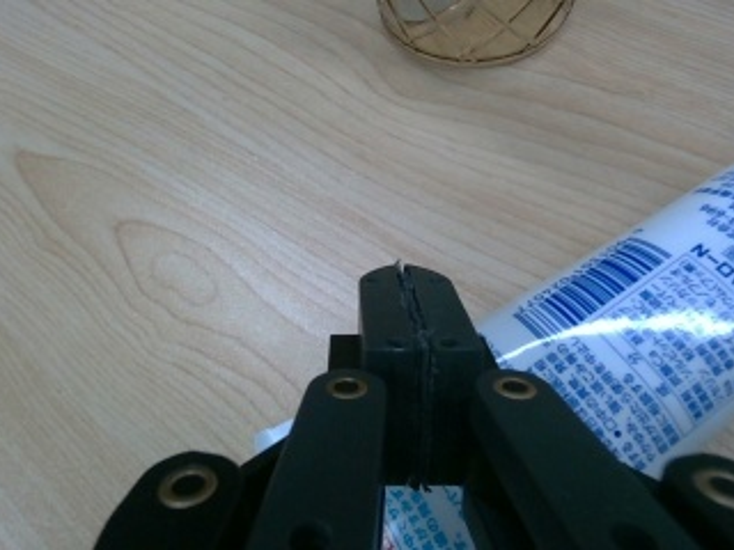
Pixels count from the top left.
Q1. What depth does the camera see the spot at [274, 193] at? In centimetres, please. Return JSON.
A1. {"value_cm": 15.7}

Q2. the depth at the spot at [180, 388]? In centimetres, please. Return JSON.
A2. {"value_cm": 13.0}

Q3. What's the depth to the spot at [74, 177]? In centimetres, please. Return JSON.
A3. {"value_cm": 16.7}

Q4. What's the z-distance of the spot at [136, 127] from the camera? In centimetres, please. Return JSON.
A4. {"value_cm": 17.5}

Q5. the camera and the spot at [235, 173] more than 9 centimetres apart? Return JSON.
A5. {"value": true}

